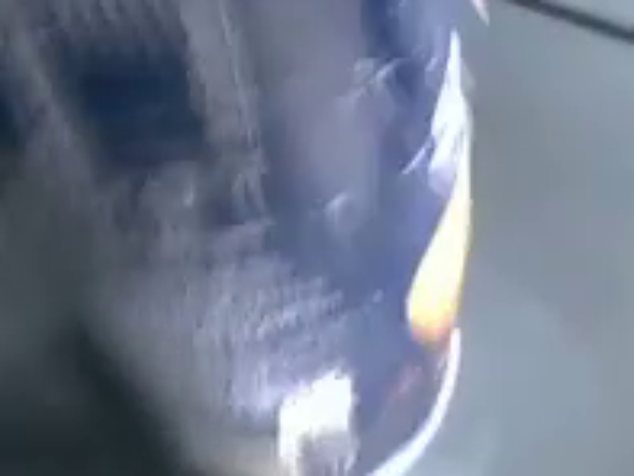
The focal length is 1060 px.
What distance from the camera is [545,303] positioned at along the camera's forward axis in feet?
0.77

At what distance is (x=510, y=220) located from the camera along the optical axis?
243mm

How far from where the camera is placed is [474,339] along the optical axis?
22.9 cm

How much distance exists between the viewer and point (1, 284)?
236 millimetres

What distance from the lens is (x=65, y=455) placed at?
21.7 centimetres

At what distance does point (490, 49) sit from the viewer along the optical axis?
26.6 cm

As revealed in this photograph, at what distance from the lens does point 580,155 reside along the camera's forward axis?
25.1cm

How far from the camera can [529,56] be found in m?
0.27

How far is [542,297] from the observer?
0.767ft
